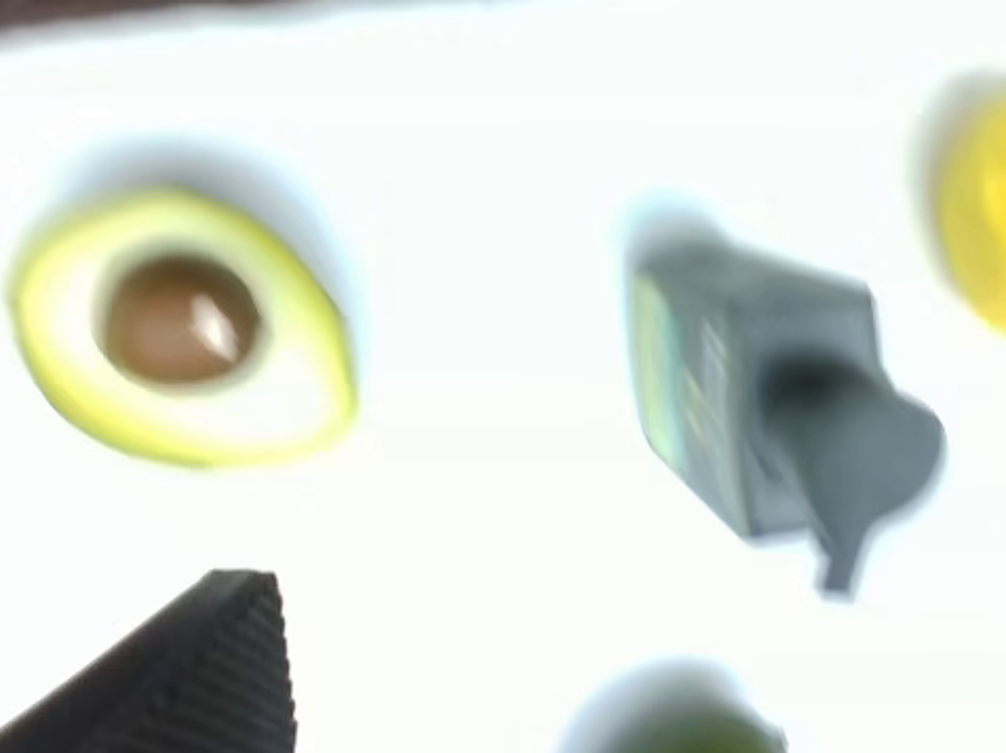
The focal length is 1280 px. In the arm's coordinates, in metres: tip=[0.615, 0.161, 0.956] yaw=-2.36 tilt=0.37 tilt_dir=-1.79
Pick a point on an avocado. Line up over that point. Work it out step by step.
Avocado: at (184, 327)
Going straight down, the gripper lands at: (388, 226)
Gap right in the picture ≈ -0.053 m
Gap up in the picture ≈ -0.015 m
Picture right, in the arm's axes = (cos(yaw), sin(yaw)) = (cos(-2.36), sin(-2.36)) = (-0.710, -0.704)
Picture up, in the arm's axes = (-sin(yaw), cos(yaw)) = (0.704, -0.710)
Move = gap right × picture right + gap up × picture up = -0.053 × (-0.710, -0.704) + (-0.015) × (0.704, -0.710) = (0.027, 0.048) m
New position = tip + move = (0.615, 0.161) + (0.027, 0.048) = (0.642, 0.209) m
Length of the move = √(0.027² + 0.048²) = 0.055 m
Lined up already (within 0.02 m)? 0.055 ≥ 0.02, so no
